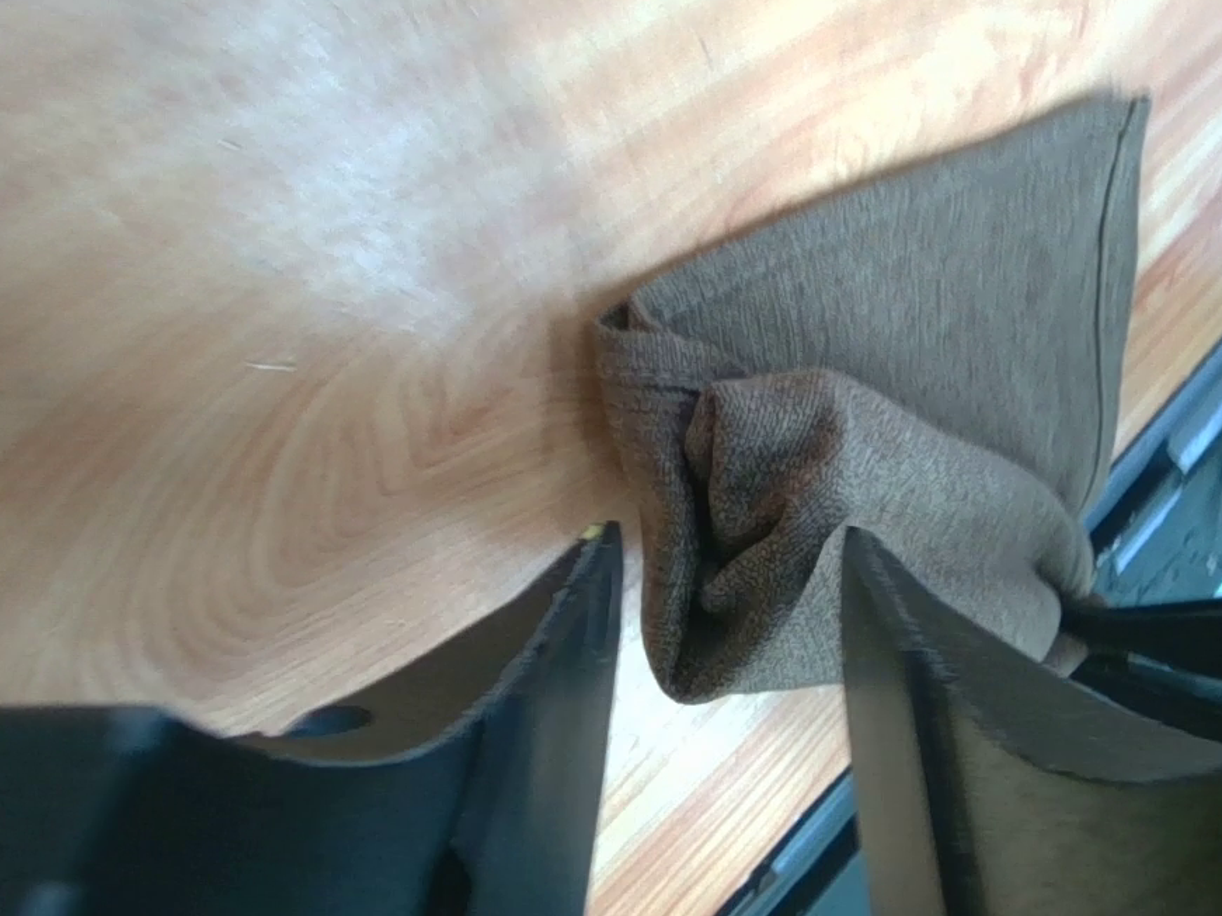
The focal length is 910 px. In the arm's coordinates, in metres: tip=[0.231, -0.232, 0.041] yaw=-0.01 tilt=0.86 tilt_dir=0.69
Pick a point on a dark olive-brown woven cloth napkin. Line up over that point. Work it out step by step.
Dark olive-brown woven cloth napkin: pixel (985, 300)
Spot straight below the gripper: (642, 500)
Offset right in the image ≈ 0.124 m
Offset up in the image ≈ 0.017 m
Image right, in the arm's axes = (cos(yaw), sin(yaw)) = (cos(-0.01), sin(-0.01)) = (1.000, -0.010)
Image up, in the arm's axes = (-sin(yaw), cos(yaw)) = (0.010, 1.000)
Move = offset right * image right + offset up * image up = 0.124 * (1.000, -0.010) + 0.017 * (0.010, 1.000) = (0.124, 0.016) m
Target = tip + move = (0.231, -0.232) + (0.124, 0.016) = (0.355, -0.216) m
Length of the move = sqrt(0.124^2 + 0.016^2) = 0.125 m
Lined up before moving (within 0.02 m)? 0.125 >= 0.02, so no
